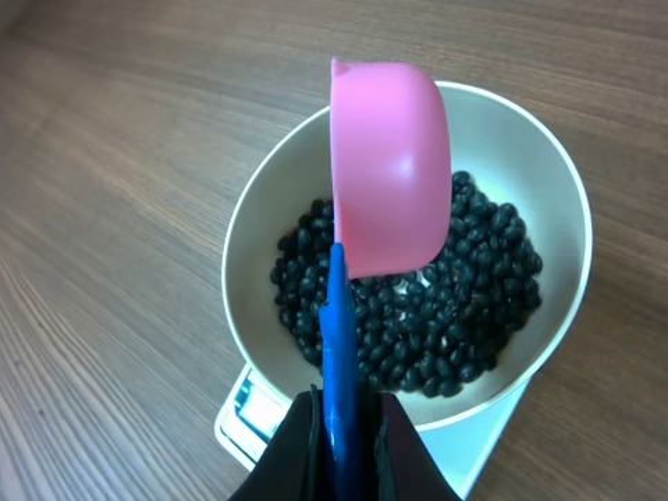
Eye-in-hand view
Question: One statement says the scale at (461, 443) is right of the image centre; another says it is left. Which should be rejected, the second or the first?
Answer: the second

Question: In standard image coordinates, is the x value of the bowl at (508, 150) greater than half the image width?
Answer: yes

